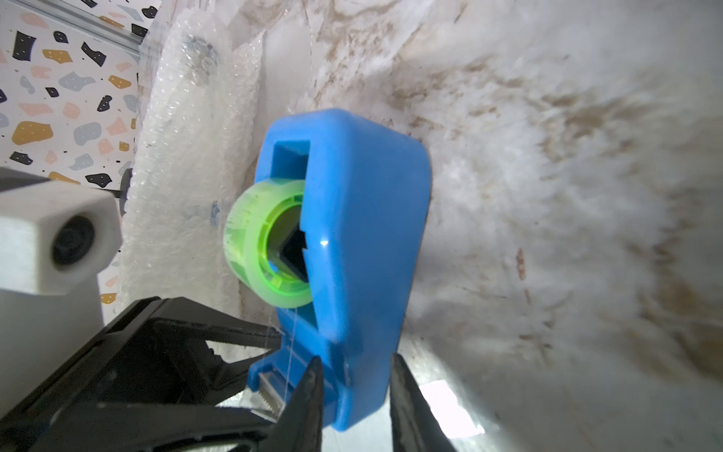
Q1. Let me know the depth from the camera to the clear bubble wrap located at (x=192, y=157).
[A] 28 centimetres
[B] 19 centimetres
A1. [B] 19 centimetres

